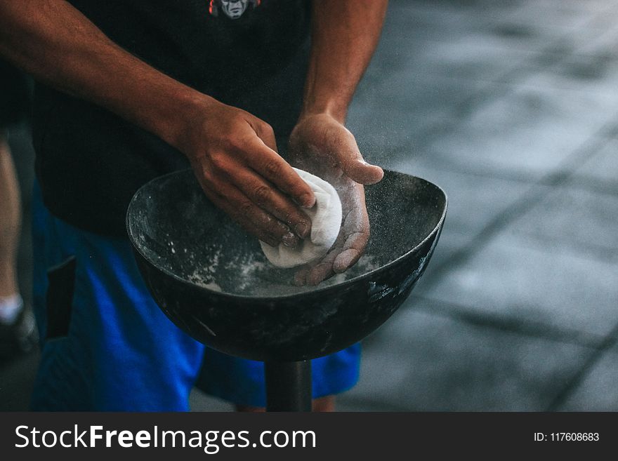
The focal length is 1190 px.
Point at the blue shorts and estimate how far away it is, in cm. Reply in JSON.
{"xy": [130, 336], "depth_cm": 159.0}
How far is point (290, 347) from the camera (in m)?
1.27
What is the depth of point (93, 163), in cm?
152.3
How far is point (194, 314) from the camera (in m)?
1.26
